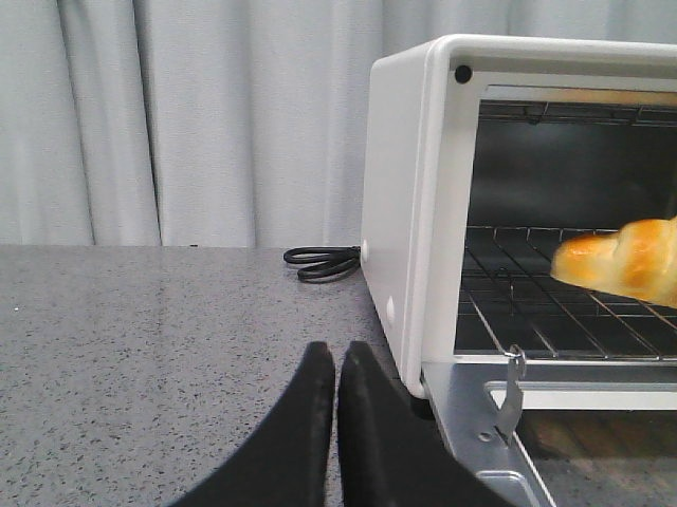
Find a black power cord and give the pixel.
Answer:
[323, 261]

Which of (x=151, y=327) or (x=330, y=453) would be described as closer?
(x=330, y=453)

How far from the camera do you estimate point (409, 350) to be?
10.90 inches

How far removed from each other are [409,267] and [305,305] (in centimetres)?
21.6

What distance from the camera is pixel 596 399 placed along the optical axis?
0.863ft

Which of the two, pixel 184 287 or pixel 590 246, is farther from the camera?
pixel 184 287

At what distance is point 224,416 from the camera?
310 mm

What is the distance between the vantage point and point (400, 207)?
0.294 meters

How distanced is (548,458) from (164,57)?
0.516 m

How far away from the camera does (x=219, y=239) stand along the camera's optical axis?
2.065 ft

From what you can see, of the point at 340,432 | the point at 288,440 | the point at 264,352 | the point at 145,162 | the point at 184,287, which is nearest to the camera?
the point at 288,440

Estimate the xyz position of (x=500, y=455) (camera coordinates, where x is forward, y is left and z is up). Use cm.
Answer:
(22.1, -6.8, -9.4)

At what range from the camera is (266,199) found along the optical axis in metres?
0.639

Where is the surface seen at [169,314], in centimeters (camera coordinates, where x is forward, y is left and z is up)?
(44.6, 14.4, -7.0)

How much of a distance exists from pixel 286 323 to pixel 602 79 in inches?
11.43

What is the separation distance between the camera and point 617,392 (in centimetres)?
26.9

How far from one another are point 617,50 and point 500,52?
0.168ft

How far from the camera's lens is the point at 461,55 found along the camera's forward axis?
0.767 ft
